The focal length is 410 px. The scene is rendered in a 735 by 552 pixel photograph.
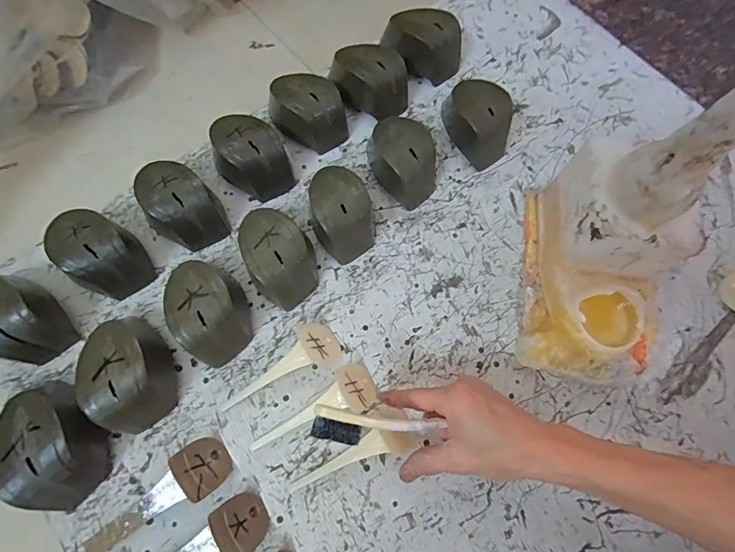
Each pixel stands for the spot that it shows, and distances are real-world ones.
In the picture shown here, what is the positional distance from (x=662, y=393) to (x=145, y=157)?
65.9 cm

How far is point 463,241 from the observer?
19.50 inches

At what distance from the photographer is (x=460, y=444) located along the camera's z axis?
34.0 centimetres

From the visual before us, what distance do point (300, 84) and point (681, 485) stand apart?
523 millimetres

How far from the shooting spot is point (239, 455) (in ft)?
1.366

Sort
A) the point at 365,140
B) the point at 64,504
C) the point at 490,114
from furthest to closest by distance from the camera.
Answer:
the point at 365,140 → the point at 490,114 → the point at 64,504

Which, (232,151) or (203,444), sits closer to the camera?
(203,444)

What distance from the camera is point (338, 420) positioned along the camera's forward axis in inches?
12.05

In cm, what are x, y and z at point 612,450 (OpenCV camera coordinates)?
(19.5, 13.8, 32.7)

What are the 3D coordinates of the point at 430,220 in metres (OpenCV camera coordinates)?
(0.077, -0.067, 0.504)

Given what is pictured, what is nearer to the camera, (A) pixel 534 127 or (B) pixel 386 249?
(B) pixel 386 249

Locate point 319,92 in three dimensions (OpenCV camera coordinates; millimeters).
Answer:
(-57, -216, 483)

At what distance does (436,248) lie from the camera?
1.615 feet

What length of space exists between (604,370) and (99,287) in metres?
0.541

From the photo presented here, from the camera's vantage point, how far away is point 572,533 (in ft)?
1.310

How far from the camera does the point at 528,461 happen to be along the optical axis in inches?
12.72

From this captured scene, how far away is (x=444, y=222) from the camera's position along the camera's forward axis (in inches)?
19.82

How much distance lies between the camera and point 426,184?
0.491 meters

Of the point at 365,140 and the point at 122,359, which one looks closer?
the point at 122,359

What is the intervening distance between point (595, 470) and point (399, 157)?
1.131 ft

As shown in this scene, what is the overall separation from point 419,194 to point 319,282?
157 mm

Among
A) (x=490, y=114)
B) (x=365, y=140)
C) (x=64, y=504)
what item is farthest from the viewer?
(x=365, y=140)

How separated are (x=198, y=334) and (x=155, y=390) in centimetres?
6.9
